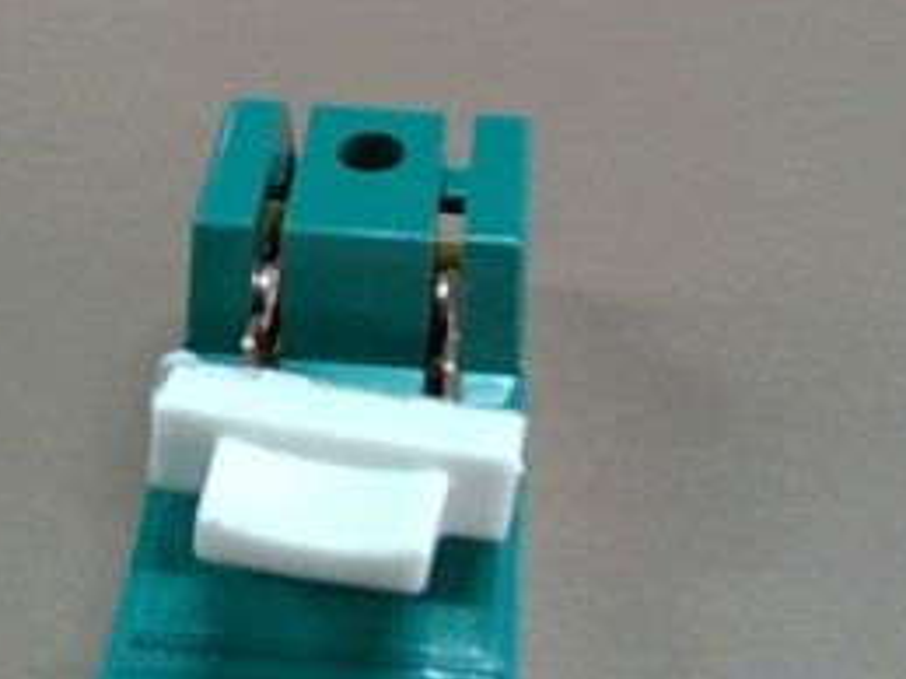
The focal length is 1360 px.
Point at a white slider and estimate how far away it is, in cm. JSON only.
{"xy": [327, 481], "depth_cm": 13.4}
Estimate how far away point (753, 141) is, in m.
0.26
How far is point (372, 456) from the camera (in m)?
0.14
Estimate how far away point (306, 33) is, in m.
0.28
